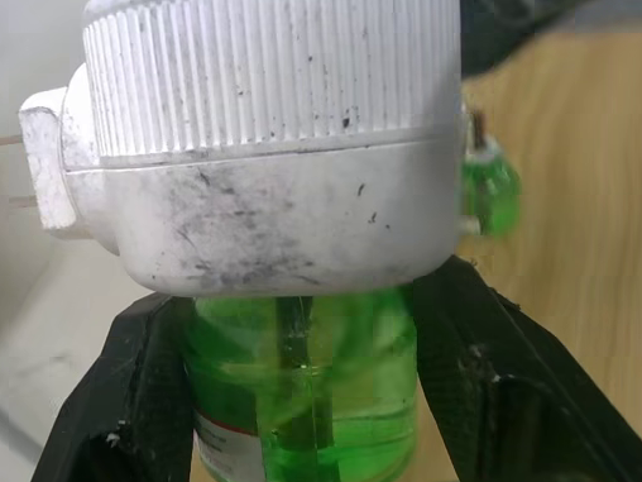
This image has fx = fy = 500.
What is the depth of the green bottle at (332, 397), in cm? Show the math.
Actual size ~ 3.7 cm
Edges: (194, 406), (416, 392)
Size in the image = sqrt((416 - 194)**2 + (406 - 392)**2) = 222 px
Depth = focal length * actual size / size in the image = 500 * 3.7 / 222 = 8.3 cm
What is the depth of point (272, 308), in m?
0.073
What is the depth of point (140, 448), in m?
0.062
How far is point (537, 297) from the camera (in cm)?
26.5
